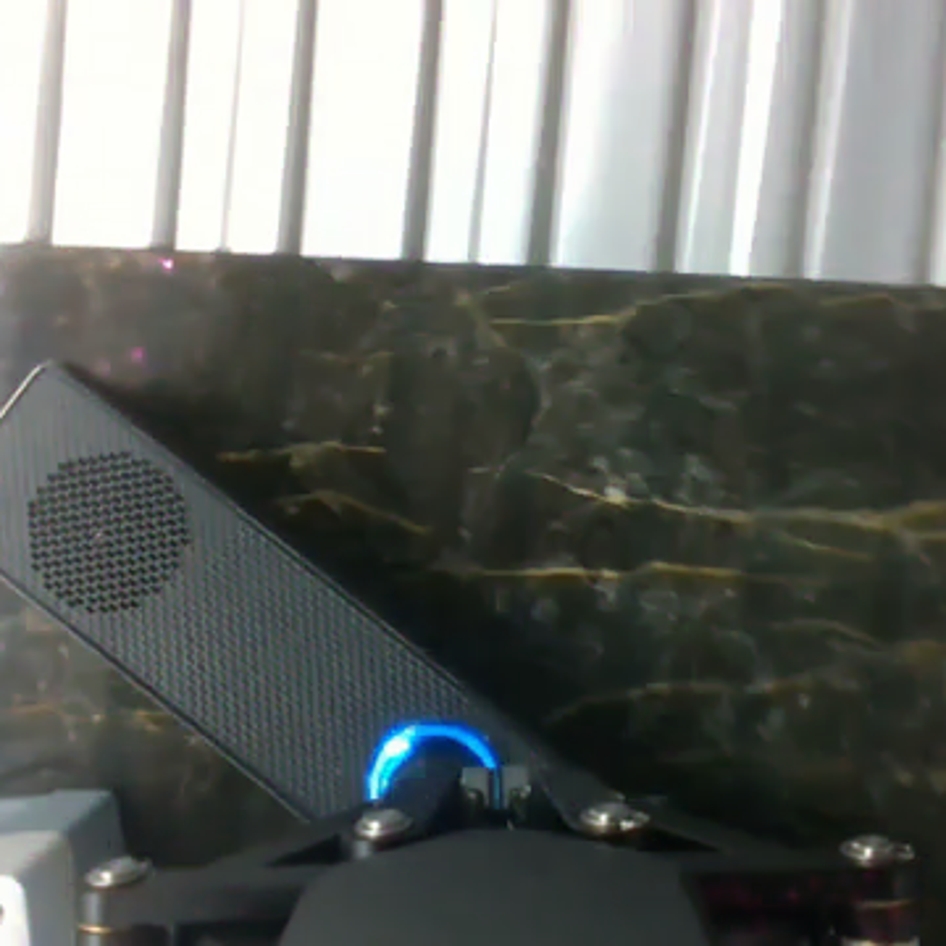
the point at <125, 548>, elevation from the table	5.9 centimetres
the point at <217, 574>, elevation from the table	5.8 centimetres
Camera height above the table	37.2 centimetres
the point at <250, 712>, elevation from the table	5.8 centimetres
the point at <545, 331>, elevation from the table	0.0 centimetres
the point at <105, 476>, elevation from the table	5.9 centimetres
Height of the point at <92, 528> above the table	5.9 centimetres
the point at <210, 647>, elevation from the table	5.9 centimetres
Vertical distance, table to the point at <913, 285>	0.0 centimetres
